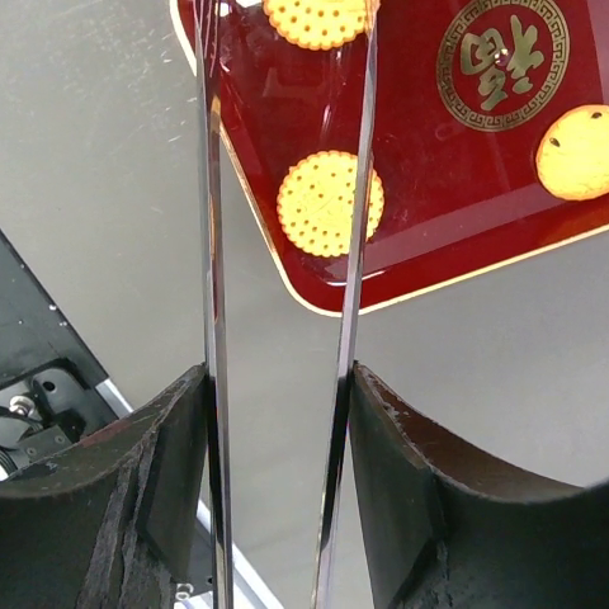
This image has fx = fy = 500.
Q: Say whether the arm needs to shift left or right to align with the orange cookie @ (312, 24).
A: right
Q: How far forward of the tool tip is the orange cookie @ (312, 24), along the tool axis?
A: ~12.7 centimetres
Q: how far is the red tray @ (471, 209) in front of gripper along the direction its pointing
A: ~10.7 centimetres
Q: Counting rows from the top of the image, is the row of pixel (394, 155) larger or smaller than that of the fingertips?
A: smaller
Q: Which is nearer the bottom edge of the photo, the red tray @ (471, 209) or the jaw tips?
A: the jaw tips
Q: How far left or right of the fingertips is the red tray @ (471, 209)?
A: 8.9 centimetres to the right
